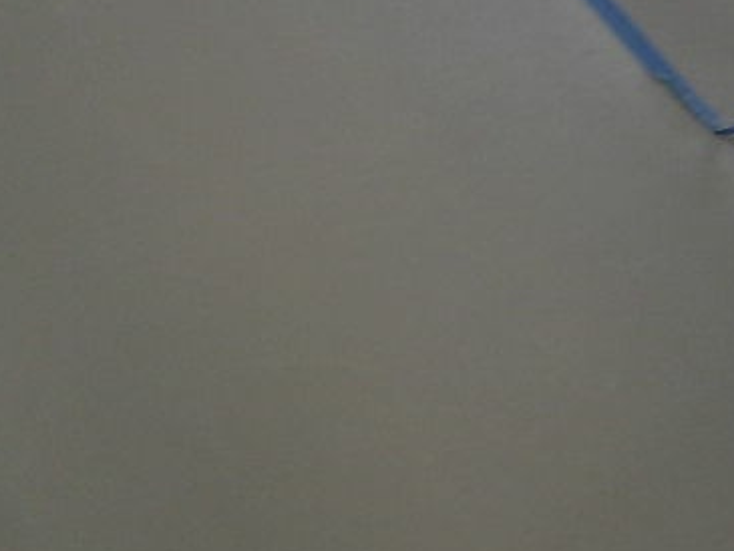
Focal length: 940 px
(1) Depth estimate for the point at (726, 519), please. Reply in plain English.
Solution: The depth is 0.315m.
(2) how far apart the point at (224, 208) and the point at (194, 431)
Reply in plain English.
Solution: Close to 0.085m.
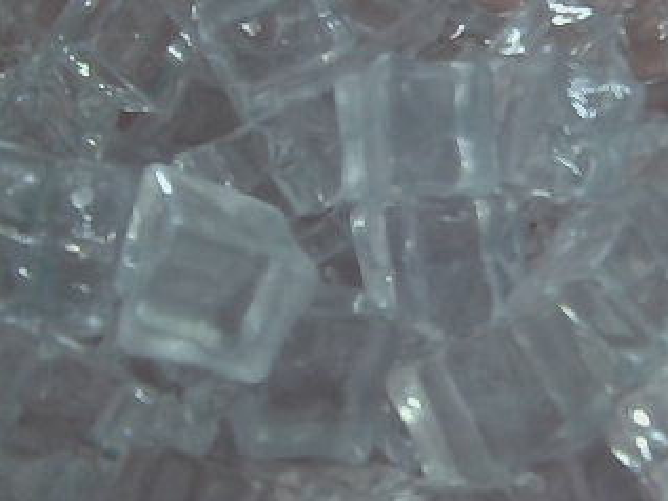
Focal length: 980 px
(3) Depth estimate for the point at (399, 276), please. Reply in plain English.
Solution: The depth is 0.150m.
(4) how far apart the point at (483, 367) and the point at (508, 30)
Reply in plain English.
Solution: Close to 0.094m.
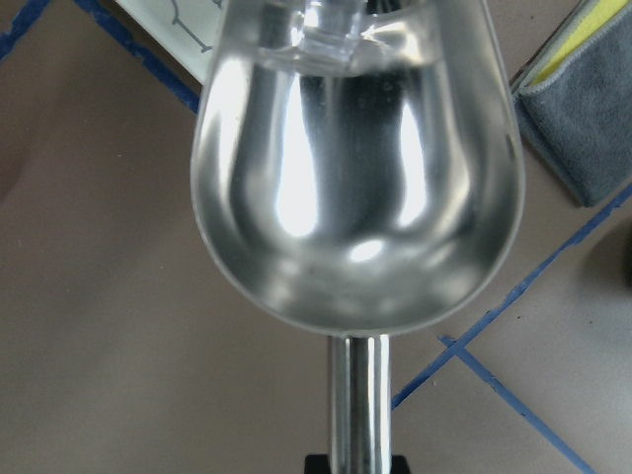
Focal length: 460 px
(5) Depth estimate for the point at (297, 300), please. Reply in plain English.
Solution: The depth is 0.128m.
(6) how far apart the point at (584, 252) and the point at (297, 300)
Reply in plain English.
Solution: Close to 0.348m.
